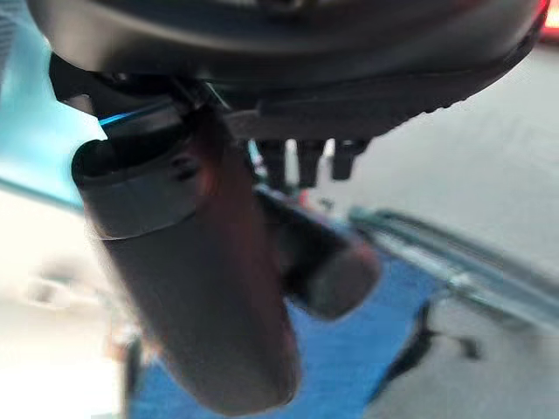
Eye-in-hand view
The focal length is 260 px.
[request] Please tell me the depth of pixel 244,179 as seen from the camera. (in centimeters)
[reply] ~7.1 centimeters
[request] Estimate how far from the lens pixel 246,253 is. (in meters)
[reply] ~0.068 meters
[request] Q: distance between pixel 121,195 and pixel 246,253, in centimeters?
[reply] ~3.1 centimeters
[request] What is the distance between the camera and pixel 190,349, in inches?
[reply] ~2.8 inches
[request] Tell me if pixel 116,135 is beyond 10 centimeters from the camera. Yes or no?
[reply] no
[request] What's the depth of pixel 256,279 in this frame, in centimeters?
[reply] ~6.9 centimeters
